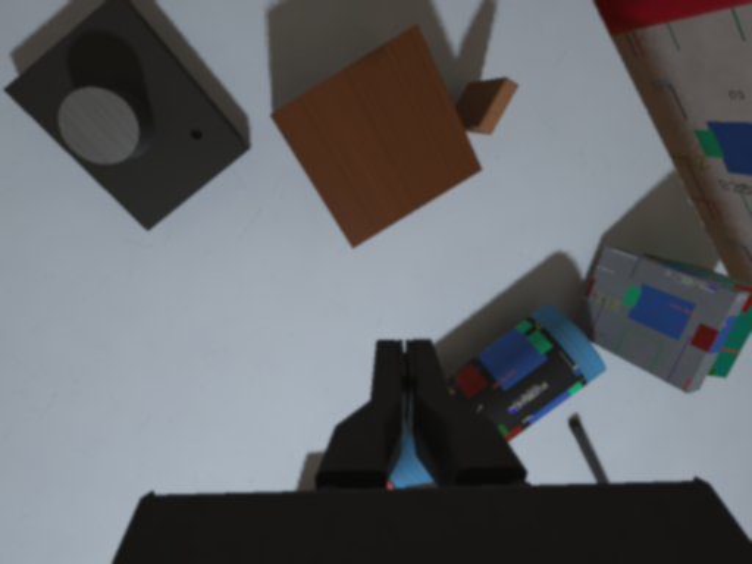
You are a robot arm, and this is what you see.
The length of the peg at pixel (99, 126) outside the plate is 0.03 metres.
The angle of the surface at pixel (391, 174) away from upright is 90 deg.
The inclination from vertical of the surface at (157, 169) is 90 deg.
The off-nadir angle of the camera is 23 deg.
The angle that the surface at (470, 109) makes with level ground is 90 deg.
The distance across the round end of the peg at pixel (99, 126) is 0.03 metres.
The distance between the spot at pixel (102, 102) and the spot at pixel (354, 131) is 0.11 metres.
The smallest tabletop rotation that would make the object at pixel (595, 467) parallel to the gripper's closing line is 61 deg.
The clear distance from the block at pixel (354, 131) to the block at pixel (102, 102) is 0.02 metres.
